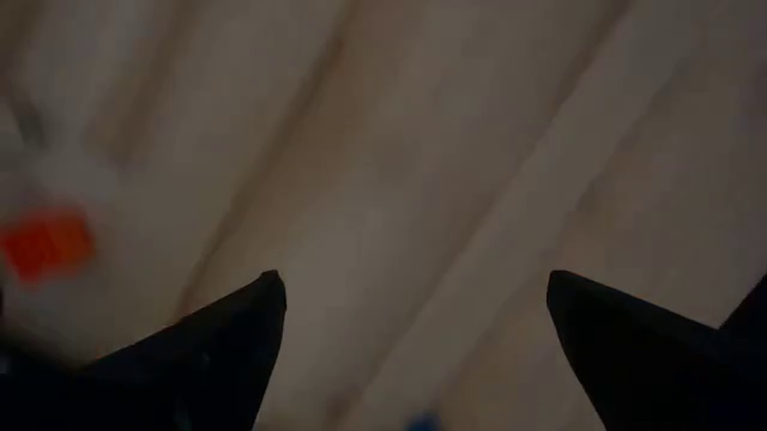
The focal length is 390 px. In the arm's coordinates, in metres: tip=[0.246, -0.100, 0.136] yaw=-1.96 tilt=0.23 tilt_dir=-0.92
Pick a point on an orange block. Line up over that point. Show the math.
Orange block: at (44, 244)
Where the gripper would land: (376, 217)
Gap right in the image ≈ -0.191 m
Gap up in the image ≈ -0.012 m
Image right, in the arm's axes = (cos(yaw), sin(yaw)) = (cos(-1.96), sin(-1.96)) = (-0.379, -0.925)
Image up, in the arm's axes = (-sin(yaw), cos(yaw)) = (0.925, -0.379)
Move = gap right · image right + gap up · image up = -0.191 · (-0.379, -0.925) + (-0.012) · (0.925, -0.379) = (0.061, 0.181) m
Goal = tip + move = (0.246, -0.100) + (0.061, 0.181) = (0.307, 0.081) m
Length of the move = √(0.061² + 0.181²) = 0.191 m
Already lined up (within 0.02 m)? 0.191 ≥ 0.02, so no
